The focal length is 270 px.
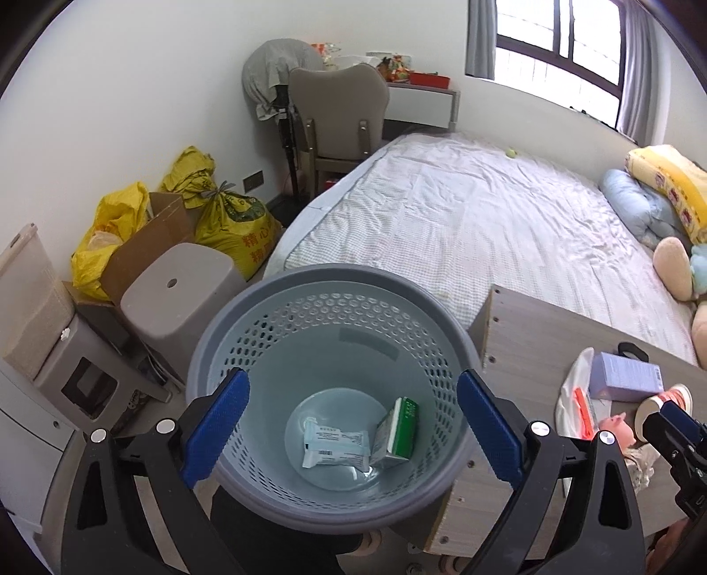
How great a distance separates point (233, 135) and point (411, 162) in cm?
93.5

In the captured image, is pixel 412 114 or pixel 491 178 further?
pixel 412 114

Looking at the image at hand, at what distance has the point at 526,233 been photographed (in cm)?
58.3

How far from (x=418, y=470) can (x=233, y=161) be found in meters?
1.50

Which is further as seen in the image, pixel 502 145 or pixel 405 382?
pixel 502 145

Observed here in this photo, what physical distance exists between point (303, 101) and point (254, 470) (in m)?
1.31

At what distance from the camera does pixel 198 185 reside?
36.60 inches

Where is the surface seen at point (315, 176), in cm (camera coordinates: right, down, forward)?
(-20.2, -62.4, 130.7)

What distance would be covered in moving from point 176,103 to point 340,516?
4.452 feet

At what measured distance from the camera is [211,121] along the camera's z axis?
37.80 inches

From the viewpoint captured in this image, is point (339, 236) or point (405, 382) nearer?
point (405, 382)

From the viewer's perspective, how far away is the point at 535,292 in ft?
1.45

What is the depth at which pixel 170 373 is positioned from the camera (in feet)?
2.05

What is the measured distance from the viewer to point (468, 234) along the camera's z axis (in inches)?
22.14

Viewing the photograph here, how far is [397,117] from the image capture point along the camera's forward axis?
3.709 ft

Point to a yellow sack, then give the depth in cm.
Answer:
[237, 228], 109.4 cm

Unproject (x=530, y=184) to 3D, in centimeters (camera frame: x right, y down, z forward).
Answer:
(69.2, -44.0, 83.6)

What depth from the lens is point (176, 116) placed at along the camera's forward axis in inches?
30.49
